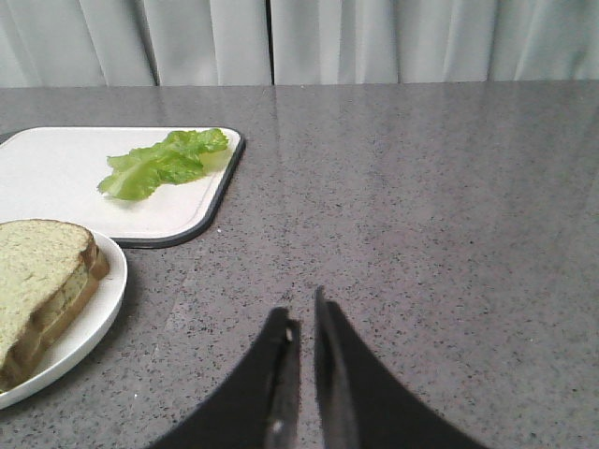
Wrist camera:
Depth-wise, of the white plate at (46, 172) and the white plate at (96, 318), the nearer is the white plate at (96, 318).
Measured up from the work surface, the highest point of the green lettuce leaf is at 33mm.
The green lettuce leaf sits 489mm from the camera.
